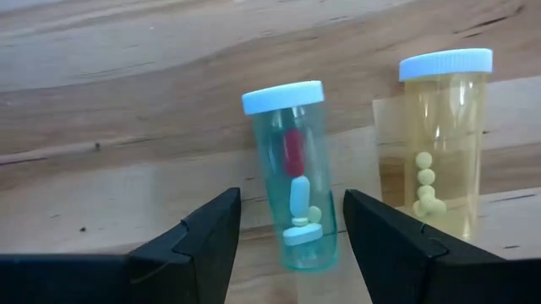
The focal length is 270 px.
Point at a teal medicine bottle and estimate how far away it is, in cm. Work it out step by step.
Position in the image: (284, 109)
Edges: (281, 86), (312, 271)
Size in pixels = √((312 − 281)² + (271 − 86)²) = 188 px
Real size ≈ 6.8 cm
Depth = focal length × real size ÷ size in pixels = 270 × 6.8 ÷ 188 = 9.8 cm
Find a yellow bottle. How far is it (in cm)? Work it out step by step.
Position in the image: (442, 75)
Edges: (407, 144), (481, 144)
Size in pixels = 481 − 407 = 74 px
Real size ≈ 2.6 cm
Depth = focal length × real size ÷ size in pixels = 270 × 2.6 ÷ 74 = 9.5 cm
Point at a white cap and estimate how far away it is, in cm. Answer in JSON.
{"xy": [467, 60], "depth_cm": 8.5}
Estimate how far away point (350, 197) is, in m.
0.100
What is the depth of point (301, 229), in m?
0.096
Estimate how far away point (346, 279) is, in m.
0.111
